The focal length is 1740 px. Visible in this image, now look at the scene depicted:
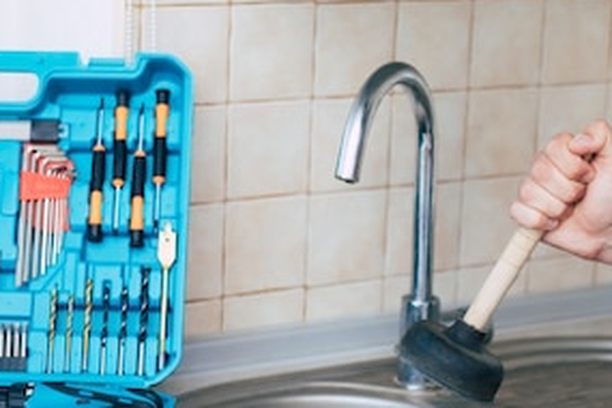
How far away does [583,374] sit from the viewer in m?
2.17

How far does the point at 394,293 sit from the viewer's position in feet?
7.29

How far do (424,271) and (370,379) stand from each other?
151 millimetres

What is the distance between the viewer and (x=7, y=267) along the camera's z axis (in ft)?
6.06

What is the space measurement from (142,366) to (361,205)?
1.44 ft

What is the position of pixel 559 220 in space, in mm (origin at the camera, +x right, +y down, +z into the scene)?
(259, 16, 1769)

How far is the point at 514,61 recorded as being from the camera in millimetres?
2234

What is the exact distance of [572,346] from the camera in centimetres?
224

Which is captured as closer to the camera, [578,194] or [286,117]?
[578,194]

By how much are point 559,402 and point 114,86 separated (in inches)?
25.4

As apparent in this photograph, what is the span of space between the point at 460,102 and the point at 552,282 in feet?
1.03

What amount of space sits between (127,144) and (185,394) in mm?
308

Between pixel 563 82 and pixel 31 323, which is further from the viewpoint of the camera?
pixel 563 82

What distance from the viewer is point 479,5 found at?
2192 mm

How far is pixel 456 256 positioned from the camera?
2257 millimetres

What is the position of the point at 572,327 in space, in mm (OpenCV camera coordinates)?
(358, 166, 2323)

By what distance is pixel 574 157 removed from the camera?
1726 mm

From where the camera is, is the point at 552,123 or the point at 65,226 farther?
the point at 552,123

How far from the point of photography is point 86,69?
73.0 inches

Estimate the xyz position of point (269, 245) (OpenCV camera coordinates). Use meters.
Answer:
(-0.04, 0.05, 2.11)

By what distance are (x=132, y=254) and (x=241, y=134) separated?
0.26 meters
